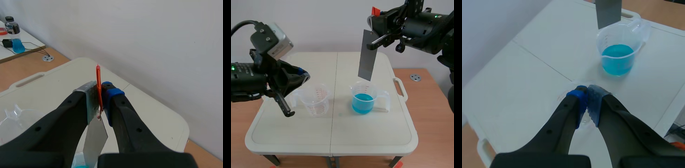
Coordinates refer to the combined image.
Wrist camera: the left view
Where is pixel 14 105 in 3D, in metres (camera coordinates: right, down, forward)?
(-0.300, 0.068, 0.407)

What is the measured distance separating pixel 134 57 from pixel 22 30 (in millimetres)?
1030

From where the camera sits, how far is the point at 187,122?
660 millimetres

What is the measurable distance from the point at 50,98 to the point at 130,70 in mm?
415

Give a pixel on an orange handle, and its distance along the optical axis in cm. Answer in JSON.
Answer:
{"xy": [98, 84], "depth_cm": 11.9}

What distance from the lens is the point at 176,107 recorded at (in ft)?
2.15

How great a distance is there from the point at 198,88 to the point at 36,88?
61.8 cm

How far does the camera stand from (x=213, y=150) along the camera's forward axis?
0.65 metres

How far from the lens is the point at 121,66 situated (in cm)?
73.4

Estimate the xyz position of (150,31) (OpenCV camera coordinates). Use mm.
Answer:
(149, -214, 558)

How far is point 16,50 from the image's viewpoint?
902mm

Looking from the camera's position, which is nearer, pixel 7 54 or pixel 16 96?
pixel 16 96

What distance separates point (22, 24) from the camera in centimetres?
113.1

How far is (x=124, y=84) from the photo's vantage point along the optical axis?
1.861ft

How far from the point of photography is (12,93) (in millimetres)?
431

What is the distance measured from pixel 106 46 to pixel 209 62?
47.1 cm

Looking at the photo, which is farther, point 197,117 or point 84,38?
point 84,38
